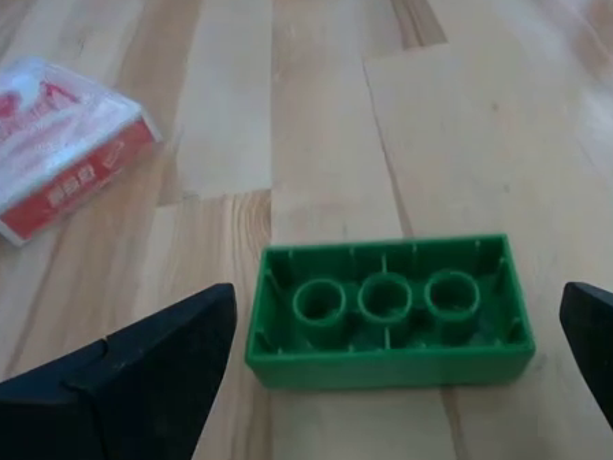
In the gripper's frame, the green block near (385, 314) sits relative to its pointing line, up or down, at 3 mm down.
The sideways correction needed to align the end effector with the green block near (385, 314) is 5 mm to the left.
